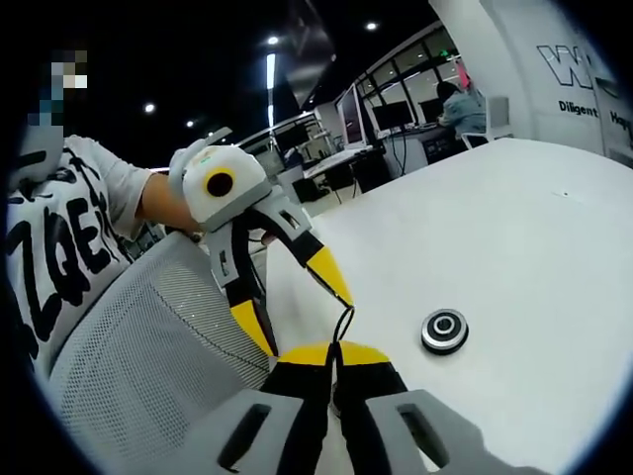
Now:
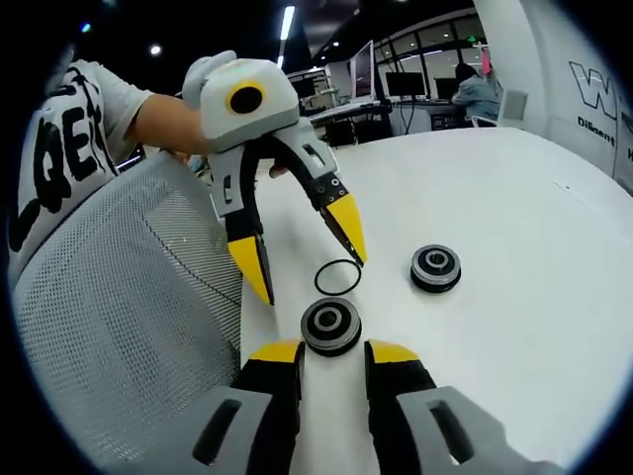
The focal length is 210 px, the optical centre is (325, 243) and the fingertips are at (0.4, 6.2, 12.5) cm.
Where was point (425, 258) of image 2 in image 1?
[433, 325]
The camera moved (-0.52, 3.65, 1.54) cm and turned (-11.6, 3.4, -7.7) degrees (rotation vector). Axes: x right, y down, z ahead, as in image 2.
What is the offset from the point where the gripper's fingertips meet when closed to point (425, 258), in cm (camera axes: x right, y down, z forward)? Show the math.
Match in image 1: (433, 325)
Lens distortion: too large to triangulate
Depth ≈ 15.3 cm
Right of the camera ≈ 8.0 cm
Down from the camera ≈ 1.2 cm
From the fingertips = (right, down, depth) - fingertips = (8.0, 1.2, 15.3) - (0.4, 6.2, 12.5) = (7.6, -5.0, 2.8) cm
Would closing now pinch that exact spot? no
